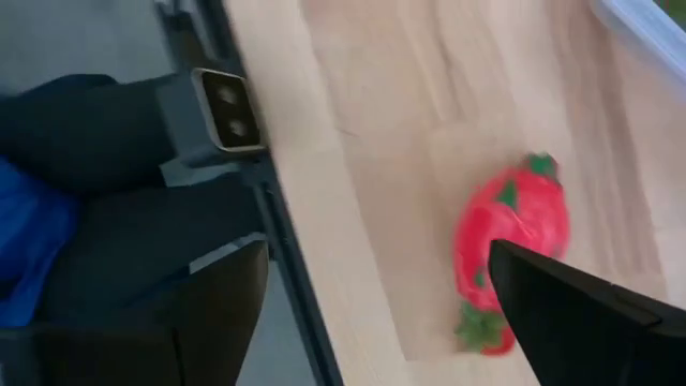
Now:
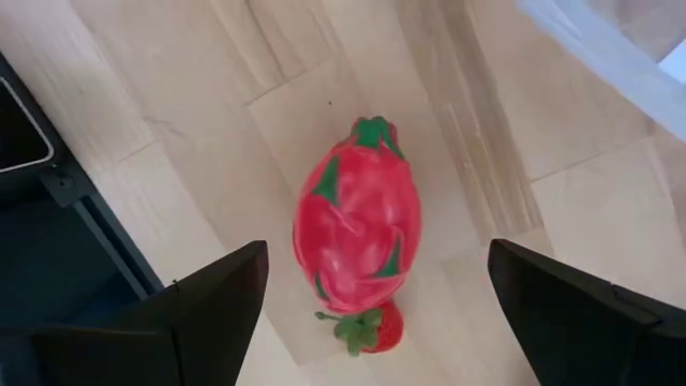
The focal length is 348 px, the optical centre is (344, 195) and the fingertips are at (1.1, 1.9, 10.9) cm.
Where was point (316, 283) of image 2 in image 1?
[480, 273]
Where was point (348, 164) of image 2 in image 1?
[524, 184]
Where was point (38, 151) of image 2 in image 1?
[251, 140]
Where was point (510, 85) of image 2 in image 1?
[649, 149]
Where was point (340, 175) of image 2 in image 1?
[518, 190]
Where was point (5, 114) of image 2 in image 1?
[239, 107]
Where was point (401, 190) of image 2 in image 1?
[560, 211]
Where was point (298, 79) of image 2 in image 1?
[473, 119]
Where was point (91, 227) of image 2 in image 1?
[261, 209]
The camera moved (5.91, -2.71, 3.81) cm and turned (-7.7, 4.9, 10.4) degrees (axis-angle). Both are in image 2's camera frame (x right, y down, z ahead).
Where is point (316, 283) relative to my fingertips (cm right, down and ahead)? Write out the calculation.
In image 1: (480, 273)
Lens distortion: small
Without the rotation = (480, 273) rotated by (7.7, -4.9, -10.4) degrees = (452, 202)
Shift in x = 452 - 316 = 136 px
Pixels from centre = 452 - 344 = 108 px
Depth = (focal length · move right - pixels from centre · move ahead) / shift = (348 · 5.91 - 108 · 3.81) / 136 = (2056.68 - 411.48) / 136 = 1645.2 / 136 = 12.1 cm
Right of the camera = (x - centre x) · depth / focal length = (316 - 344) · 12.1 / 348 = -1.0 cm
Down from the camera = (y - centre y) · depth / focal length = (283 - 195) · 12.1 / 348 = 3.1 cm
Offset = (right, down, depth) - fingertips = (-1.0, 3.1, 12.1) - (1.1, 1.9, 10.9) = (-2.1, 1.2, 1.2) cm
Between the fingers? maybe
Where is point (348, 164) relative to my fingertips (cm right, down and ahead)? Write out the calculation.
In image 1: (524, 184)
Lens distortion: small
Without the rotation = (524, 184) rotated by (7.7, -4.9, -10.4) degrees = (482, 109)
Shift in x = 482 - 348 = 134 px
Pixels from centre = 482 - 344 = 138 px
Depth = (focal length · move right - pixels from centre · move ahead) / shift = (348 · 5.91 - 138 · 3.81) / 134 = (2056.68 - 525.78) / 134 = 1530.9 / 134 = 11.4 cm
Right of the camera = (x - centre x) · depth / focal length = (348 - 344) · 11.4 / 348 = 0.1 cm
Down from the camera = (y - centre y) · depth / focal length = (164 - 195) · 11.4 / 348 = -1.0 cm
Offset = (right, down, depth) - fingertips = (0.1, -1.0, 11.4) - (1.1, 1.9, 10.9) = (-1.0, -2.9, 0.5) cm
Between the fingers? no
